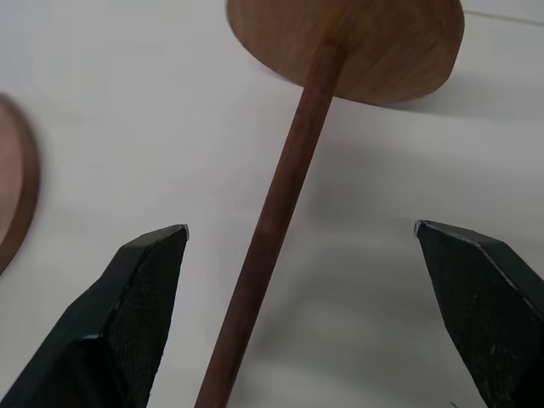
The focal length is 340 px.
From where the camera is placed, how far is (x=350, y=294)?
0.421ft

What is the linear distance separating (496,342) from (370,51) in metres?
0.10

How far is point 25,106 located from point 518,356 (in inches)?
9.54

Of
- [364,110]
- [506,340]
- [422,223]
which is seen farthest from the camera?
[364,110]

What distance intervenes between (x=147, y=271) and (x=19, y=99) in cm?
18.7

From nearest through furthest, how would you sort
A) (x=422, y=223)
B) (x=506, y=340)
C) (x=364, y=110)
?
(x=506, y=340), (x=422, y=223), (x=364, y=110)

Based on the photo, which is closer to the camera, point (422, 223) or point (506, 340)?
point (506, 340)

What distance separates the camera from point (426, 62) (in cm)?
11.8

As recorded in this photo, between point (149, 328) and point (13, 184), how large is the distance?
147 mm

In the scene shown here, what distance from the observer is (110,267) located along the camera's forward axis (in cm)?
6.8

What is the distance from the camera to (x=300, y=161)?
0.10 metres

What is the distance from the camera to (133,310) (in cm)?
6.4

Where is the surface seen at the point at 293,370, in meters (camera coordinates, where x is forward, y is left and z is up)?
(0.126, -0.010, -0.063)

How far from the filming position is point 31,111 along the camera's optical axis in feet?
0.62

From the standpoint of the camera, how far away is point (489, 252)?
70 mm

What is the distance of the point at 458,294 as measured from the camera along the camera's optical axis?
7.9 centimetres

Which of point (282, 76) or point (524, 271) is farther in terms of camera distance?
point (282, 76)

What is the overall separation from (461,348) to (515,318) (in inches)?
0.81

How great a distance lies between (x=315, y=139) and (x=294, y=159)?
10 mm

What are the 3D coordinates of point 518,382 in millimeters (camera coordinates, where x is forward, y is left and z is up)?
(60, -45, -33)

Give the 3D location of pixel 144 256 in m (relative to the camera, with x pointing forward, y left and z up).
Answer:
(0.072, 0.027, -0.011)

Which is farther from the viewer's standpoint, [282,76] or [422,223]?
[282,76]

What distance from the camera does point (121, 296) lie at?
61 mm
